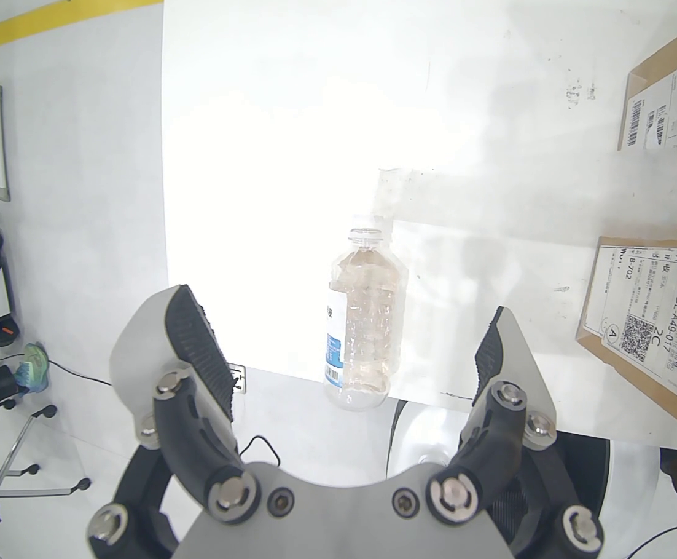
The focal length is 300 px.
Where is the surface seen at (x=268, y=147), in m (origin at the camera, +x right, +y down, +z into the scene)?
(-0.071, -0.133, 0.305)

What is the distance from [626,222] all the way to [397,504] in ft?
1.023

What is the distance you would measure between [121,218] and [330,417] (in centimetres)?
104.4

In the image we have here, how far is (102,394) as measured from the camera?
1.288 metres

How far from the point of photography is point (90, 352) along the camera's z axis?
125.1cm

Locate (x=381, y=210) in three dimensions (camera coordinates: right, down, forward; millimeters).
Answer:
(42, -67, 289)

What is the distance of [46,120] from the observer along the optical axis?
3.549 feet

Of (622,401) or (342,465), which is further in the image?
(342,465)

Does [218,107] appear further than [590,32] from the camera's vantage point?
Yes

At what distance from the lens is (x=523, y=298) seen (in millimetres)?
269

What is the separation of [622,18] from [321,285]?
1.141 feet

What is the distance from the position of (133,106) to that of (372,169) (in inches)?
43.95

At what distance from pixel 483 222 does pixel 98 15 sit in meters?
1.460

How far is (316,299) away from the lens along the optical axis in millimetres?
321

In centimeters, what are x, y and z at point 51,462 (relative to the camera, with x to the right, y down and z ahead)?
(-163.9, 102.9, 151.8)

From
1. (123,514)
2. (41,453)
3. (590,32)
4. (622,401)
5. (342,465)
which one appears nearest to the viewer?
(123,514)

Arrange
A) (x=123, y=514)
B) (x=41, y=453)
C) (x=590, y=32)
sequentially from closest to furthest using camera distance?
1. (x=123, y=514)
2. (x=590, y=32)
3. (x=41, y=453)

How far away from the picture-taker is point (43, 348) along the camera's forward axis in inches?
52.27

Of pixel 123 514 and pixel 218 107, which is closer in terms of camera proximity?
pixel 123 514

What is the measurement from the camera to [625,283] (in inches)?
8.22

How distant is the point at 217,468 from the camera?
6.6cm

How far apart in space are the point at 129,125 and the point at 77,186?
34.3 cm

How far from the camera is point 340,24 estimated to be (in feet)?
0.881
